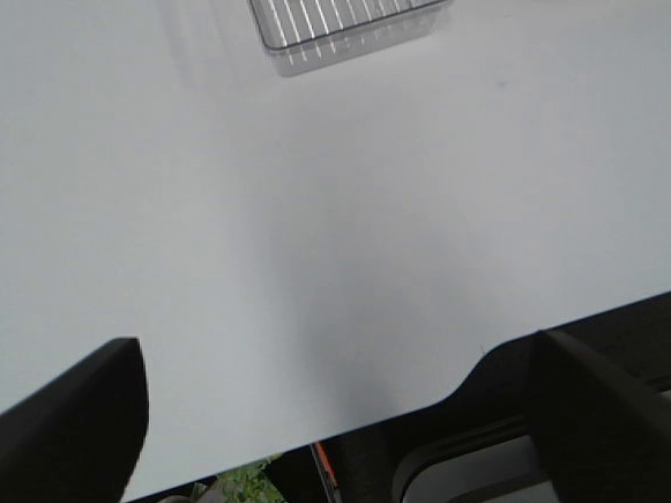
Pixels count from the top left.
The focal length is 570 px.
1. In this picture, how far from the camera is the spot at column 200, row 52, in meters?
0.412
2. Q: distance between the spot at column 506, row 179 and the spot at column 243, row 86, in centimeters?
19.9
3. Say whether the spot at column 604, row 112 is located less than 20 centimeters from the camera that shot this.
no
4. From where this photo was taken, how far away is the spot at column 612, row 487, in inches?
3.6
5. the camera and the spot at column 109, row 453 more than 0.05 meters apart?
yes
